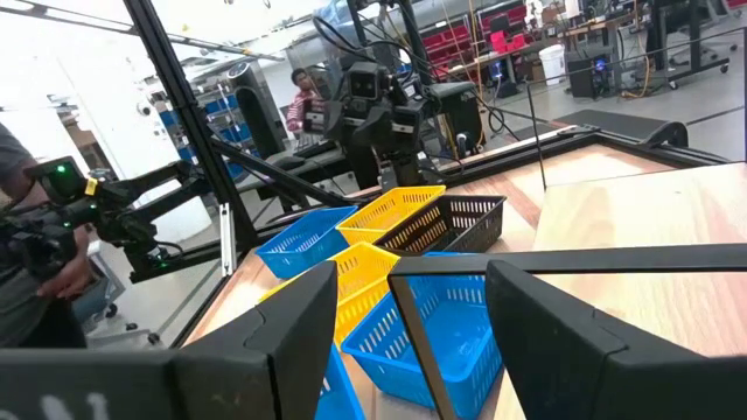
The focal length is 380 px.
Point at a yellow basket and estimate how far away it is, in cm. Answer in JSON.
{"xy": [385, 214], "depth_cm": 64.0}
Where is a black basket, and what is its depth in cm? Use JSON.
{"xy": [439, 225], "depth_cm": 56.4}
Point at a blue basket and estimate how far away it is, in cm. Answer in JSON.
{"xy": [320, 246], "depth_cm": 57.6}
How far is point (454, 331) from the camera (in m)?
0.36
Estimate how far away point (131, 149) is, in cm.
292.1
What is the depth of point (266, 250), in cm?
63.3
